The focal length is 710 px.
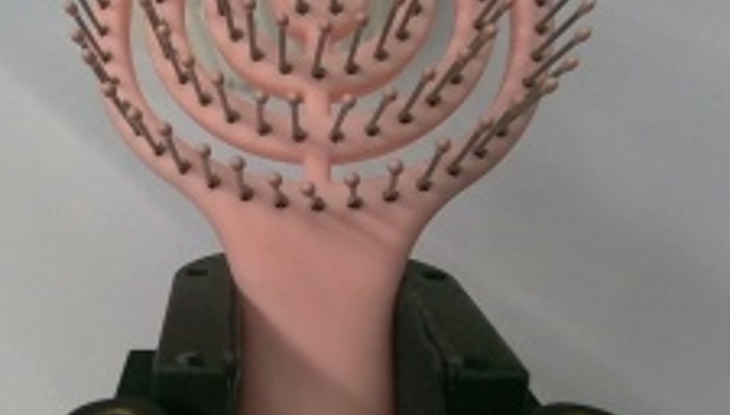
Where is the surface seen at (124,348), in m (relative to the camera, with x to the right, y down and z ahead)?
(-0.070, 0.041, 0.197)

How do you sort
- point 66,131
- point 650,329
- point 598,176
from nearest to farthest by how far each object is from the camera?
point 650,329 → point 598,176 → point 66,131

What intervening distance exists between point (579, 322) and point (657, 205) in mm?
44

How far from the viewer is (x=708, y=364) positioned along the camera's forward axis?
0.614 ft

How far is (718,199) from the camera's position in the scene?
0.215 meters

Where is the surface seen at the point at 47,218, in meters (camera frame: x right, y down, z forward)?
(-0.108, 0.003, 0.226)

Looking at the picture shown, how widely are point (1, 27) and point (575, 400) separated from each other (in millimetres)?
266

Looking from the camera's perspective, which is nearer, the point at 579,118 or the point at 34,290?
the point at 34,290

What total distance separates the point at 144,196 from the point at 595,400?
147 millimetres

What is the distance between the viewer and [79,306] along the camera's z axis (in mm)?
206

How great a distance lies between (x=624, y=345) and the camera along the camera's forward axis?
0.627 ft

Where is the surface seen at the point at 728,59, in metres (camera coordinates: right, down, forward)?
(0.110, -0.045, 0.244)

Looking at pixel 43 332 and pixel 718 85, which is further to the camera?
pixel 718 85

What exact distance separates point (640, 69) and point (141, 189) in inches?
6.50

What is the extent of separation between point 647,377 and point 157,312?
132 mm

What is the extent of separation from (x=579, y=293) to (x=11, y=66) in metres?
0.229

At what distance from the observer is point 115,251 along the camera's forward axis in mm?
217

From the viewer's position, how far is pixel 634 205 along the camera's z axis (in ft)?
0.706

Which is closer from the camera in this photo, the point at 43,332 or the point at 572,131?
the point at 43,332

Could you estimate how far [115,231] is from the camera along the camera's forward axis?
0.725ft

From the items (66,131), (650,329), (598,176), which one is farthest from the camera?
(66,131)

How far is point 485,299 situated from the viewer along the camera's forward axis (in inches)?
7.90

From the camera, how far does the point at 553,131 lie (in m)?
0.232
